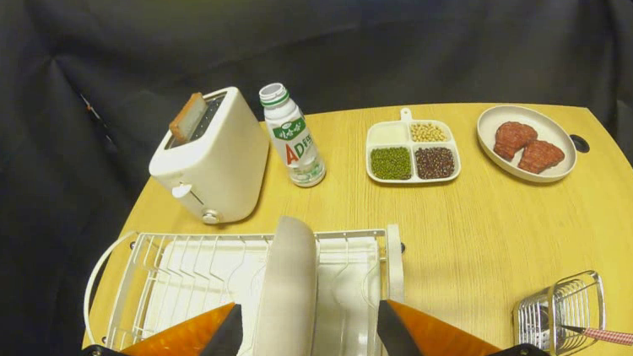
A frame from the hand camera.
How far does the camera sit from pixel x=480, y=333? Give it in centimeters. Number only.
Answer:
23.1
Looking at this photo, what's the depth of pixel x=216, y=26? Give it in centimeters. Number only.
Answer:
51.2
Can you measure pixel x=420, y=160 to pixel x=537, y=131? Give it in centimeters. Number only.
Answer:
27.6
